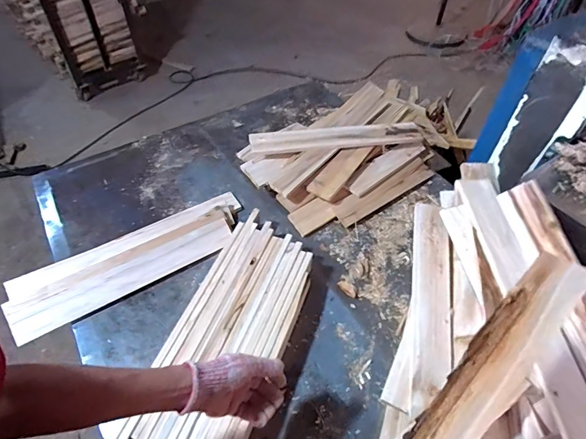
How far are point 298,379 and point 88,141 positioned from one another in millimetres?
2089

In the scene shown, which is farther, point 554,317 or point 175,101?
point 175,101

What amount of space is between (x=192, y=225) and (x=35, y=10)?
81.74 inches

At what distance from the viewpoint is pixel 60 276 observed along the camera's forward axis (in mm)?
819

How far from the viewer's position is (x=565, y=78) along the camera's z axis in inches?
28.55

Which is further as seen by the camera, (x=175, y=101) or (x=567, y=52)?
(x=175, y=101)

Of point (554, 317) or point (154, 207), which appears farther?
point (154, 207)

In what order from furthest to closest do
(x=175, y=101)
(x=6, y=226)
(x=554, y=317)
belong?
(x=175, y=101)
(x=6, y=226)
(x=554, y=317)

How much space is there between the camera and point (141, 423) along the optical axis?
62.0cm

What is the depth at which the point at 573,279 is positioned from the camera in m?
0.510

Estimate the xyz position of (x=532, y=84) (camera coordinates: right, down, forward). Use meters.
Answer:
(0.483, -0.274, 0.779)

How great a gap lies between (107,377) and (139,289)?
0.435 meters

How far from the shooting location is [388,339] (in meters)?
0.779

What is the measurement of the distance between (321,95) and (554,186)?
0.812 metres

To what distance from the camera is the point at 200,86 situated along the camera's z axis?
2.597 metres

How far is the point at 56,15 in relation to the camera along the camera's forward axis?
208.1cm

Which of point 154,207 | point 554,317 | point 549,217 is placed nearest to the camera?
point 554,317

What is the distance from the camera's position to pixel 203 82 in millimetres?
2621

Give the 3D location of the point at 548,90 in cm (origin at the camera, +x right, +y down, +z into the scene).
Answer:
(50.4, -25.4, 75.9)

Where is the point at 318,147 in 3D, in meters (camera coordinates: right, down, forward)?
(0.067, -0.192, 1.019)

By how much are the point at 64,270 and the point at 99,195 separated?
0.280 meters

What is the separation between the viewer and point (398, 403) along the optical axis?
64.9cm

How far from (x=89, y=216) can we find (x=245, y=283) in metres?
0.508
